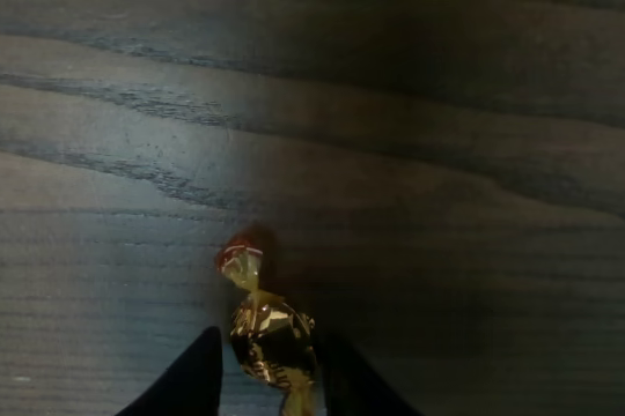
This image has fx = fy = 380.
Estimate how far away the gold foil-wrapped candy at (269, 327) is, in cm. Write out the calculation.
Actual span ≈ 1.8 cm
Opposite edges: (235, 352), (294, 311)
Apparent span = √((294 − 235)² + (352 − 311)²) = 72 px
Depth = focal length × actual span ÷ apparent span = 380 × 1.8 ÷ 72 = 9.5 cm
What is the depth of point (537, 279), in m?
0.102
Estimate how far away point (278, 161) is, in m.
0.097
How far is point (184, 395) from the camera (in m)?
0.065
